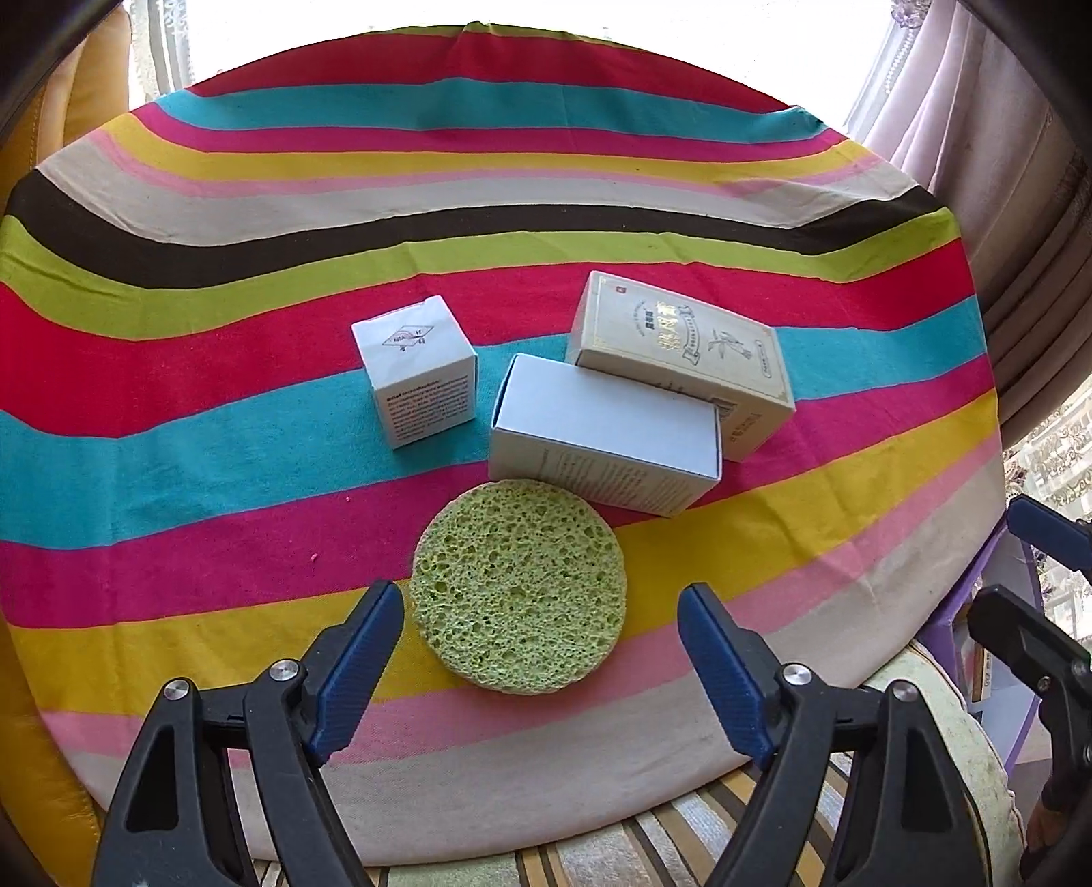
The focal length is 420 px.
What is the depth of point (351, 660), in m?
0.079
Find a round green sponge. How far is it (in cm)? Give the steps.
Pixel: (517, 586)
Edge pixels: (412, 569), (624, 603)
Apparent size = sqrt((624 - 412)^2 + (603 - 569)^2) = 215 px
Actual size: about 7.5 cm
Distance = focal length * actual size / apparent size = 420 * 7.5 / 215 = 14.7 cm
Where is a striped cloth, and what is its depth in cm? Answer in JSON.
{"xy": [206, 494], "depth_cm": 15.0}
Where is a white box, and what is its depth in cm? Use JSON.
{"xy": [608, 439], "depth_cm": 14.1}
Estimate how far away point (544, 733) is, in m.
0.132
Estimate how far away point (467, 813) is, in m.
0.114
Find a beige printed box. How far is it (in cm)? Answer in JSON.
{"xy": [635, 331], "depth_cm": 15.3}
